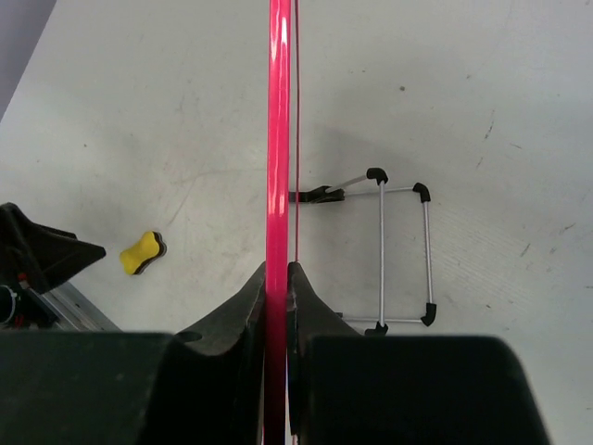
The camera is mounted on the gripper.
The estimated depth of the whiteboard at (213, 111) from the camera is 53.4 cm.
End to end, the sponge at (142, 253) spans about 7.4 cm.
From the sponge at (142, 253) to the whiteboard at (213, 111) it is 23.3 cm.
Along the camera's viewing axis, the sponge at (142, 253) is 52.7 cm out.
